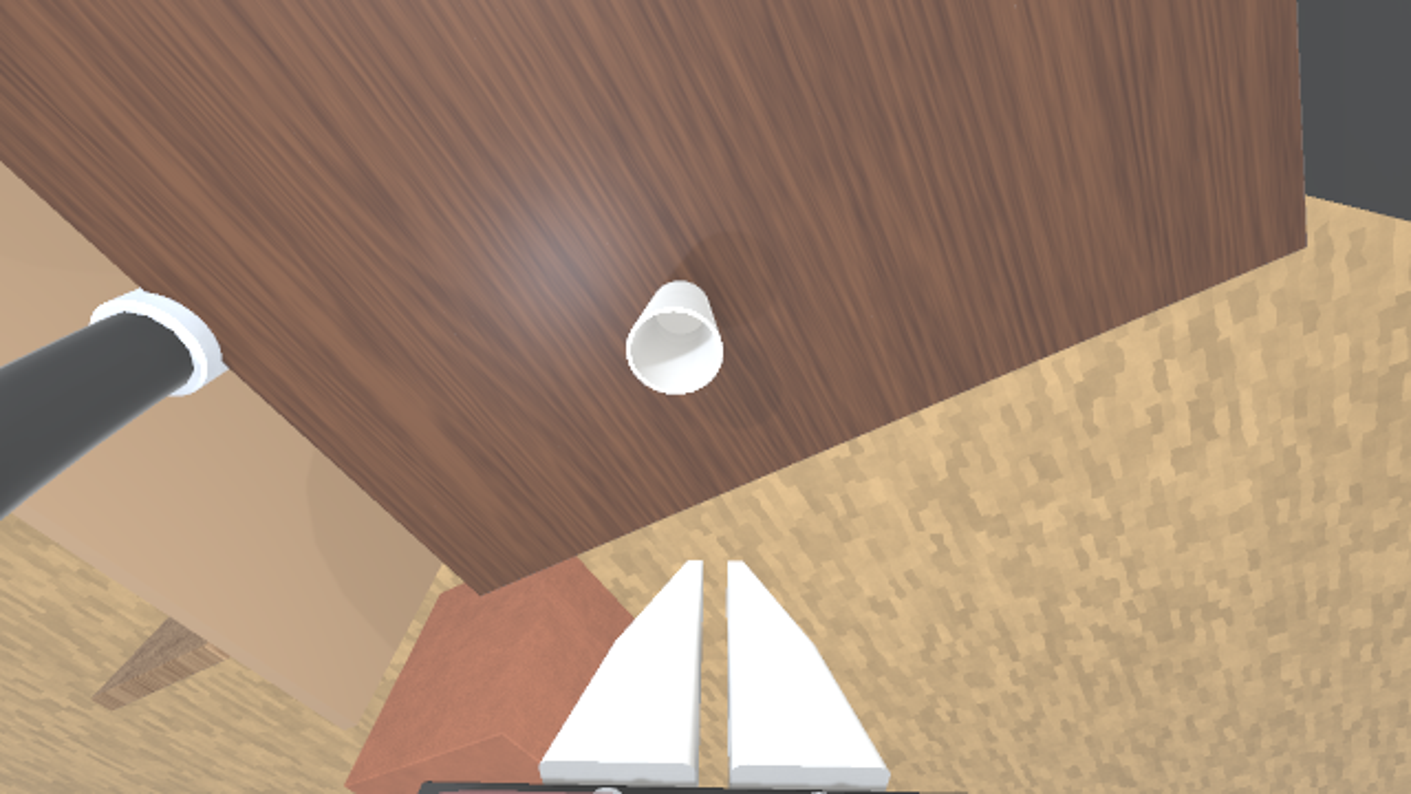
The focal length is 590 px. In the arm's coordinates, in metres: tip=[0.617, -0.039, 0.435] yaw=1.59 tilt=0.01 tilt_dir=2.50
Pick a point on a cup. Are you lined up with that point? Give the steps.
Cup: pixel (675, 340)
Spot straight below the gripper: (715, 226)
Offset right in the image ≈ -0.033 m
Offset up in the image ≈ -0.090 m
Image right, in the arm's axes = (cos(yaw), sin(yaw)) = (cos(1.59), sin(1.59)) = (-0.019, 1.000)
Image up, in the arm's axes = (-sin(yaw), cos(yaw)) = (-1.000, -0.019)
Move = offset right · image right + offset up · image up = -0.033 · (-0.019, 1.000) + (-0.090) · (-1.000, -0.019) = (0.091, -0.031) m
New position = tip + move = (0.617, -0.039) + (0.091, -0.031) = (0.708, -0.070) m
Length of the move = √(0.091² + (-0.031)²) = 0.096 m
Lined up (within 0.02 m)? 0.096 ≥ 0.02, so no
